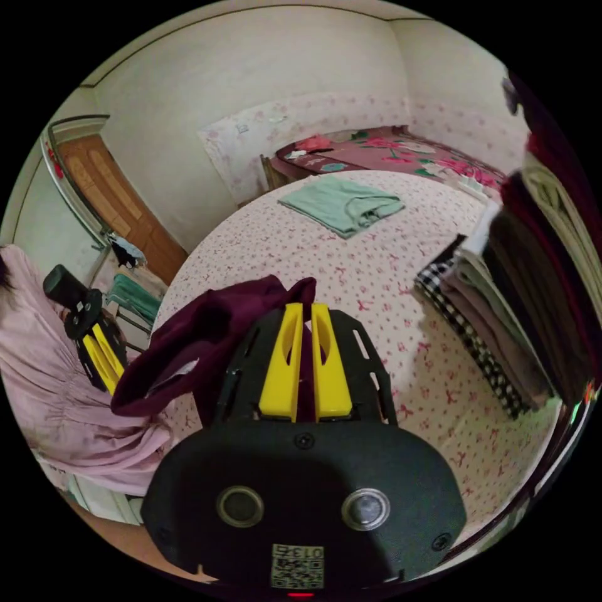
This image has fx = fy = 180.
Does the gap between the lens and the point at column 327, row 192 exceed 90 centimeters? nope
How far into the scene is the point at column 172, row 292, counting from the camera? 47.7 centimeters
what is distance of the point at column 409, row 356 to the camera 24.0 centimeters
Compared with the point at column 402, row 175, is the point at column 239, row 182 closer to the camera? nope
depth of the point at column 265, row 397 6.3 centimeters
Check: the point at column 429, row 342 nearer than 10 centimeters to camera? nope
